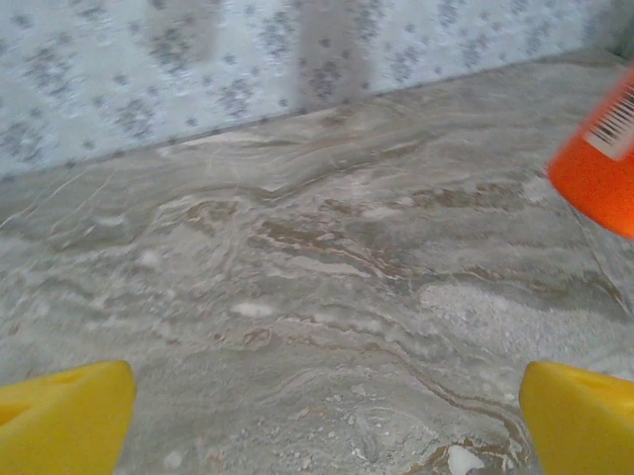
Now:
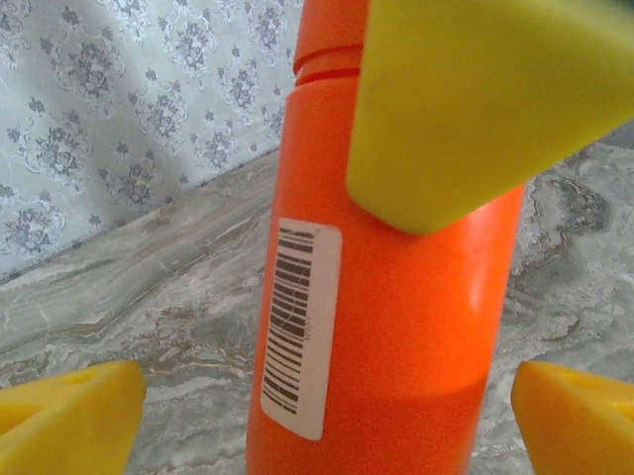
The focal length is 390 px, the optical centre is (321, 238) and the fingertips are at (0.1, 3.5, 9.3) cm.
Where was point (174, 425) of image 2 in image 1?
[320, 292]
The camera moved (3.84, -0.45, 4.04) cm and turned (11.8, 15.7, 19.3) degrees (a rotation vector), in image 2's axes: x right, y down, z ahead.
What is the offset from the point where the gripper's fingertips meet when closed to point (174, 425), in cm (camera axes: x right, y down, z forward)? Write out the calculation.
In image 1: (320, 292)
Lens distortion: small
Without the rotation = (320, 292) rotated by (-11.8, -15.7, -19.3) degrees = (243, 396)
Parallax in x = 243 - 174 = 69 px
Pixels from centre = 243 - 321 = -78 px
Depth = (focal length * move right - pixels from centre * move ahead) / parallax = (390 * 3.84 - (-78) * 4.04) / 69 = (1497.6 - (-315.12)) / 69 = 1812.72 / 69 = 26.3 cm
Right of the camera ~ -10.1 cm
Down from the camera ~ 12.8 cm
Offset = (right, down, depth) - fingertips = (-10.1, 12.8, 26.3) - (0.1, 3.5, 9.3) = (-10.2, 9.3, 17.0) cm
Is that point where the fingertips would close? no
